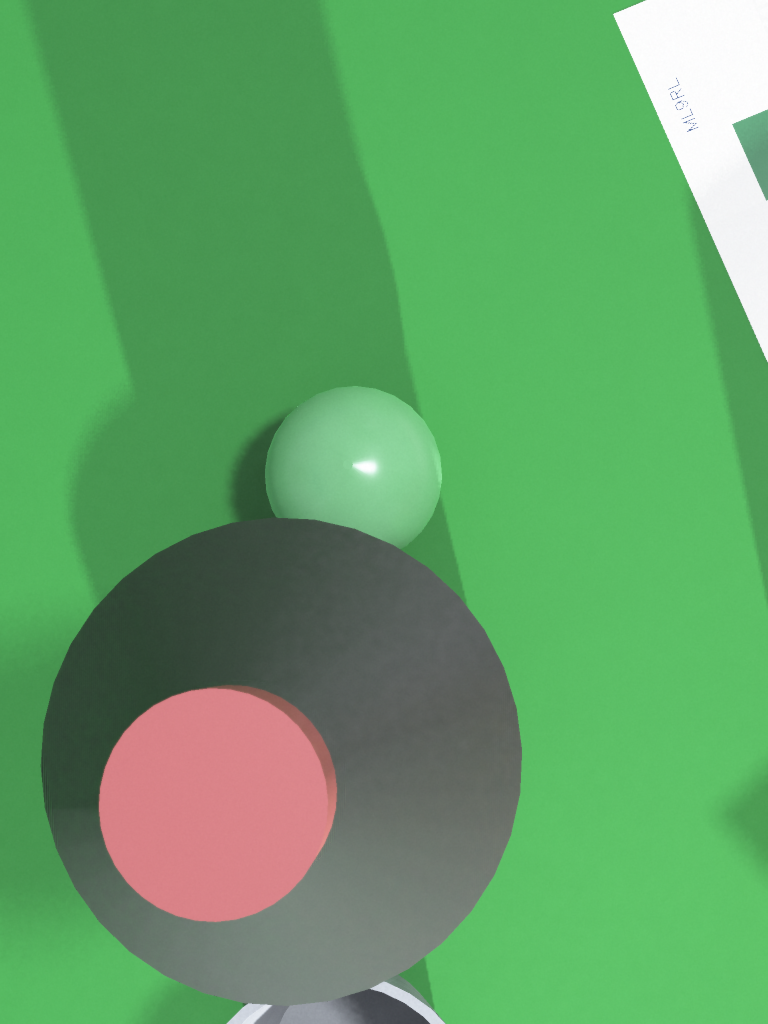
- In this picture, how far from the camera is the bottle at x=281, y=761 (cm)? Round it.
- 20 cm
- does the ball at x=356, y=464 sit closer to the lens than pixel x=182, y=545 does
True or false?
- false
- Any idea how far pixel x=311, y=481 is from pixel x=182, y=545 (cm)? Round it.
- 18 cm
